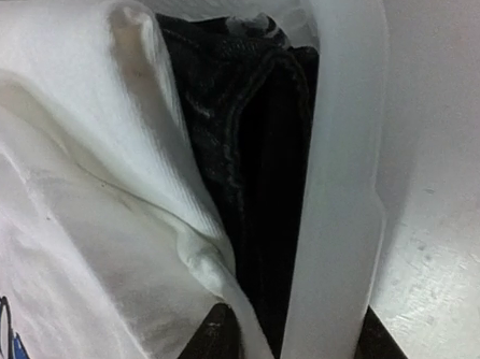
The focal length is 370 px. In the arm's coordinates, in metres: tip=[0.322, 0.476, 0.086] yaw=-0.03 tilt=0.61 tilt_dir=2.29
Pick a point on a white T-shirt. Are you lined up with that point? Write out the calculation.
White T-shirt: pixel (70, 143)
Where the gripper would land, going straight down: (290, 318)
Offset right in the picture ≈ -0.077 m
Offset up in the picture ≈ 0.049 m
Picture right, in the arm's axes = (cos(yaw), sin(yaw)) = (cos(-0.03), sin(-0.03)) = (1.000, -0.030)
Picture up, in the arm's axes = (-sin(yaw), cos(yaw)) = (0.030, 1.000)
Move = offset right · picture right + offset up · picture up = -0.077 · (1.000, -0.030) + 0.049 · (0.030, 1.000) = (-0.076, 0.051) m
Target = tip + move = (0.322, 0.476) + (-0.076, 0.051) = (0.246, 0.527) m
Distance to move = √((-0.076)² + 0.051²) = 0.092 m
Lined up (within 0.02 m)? 0.092 ≥ 0.02, so no
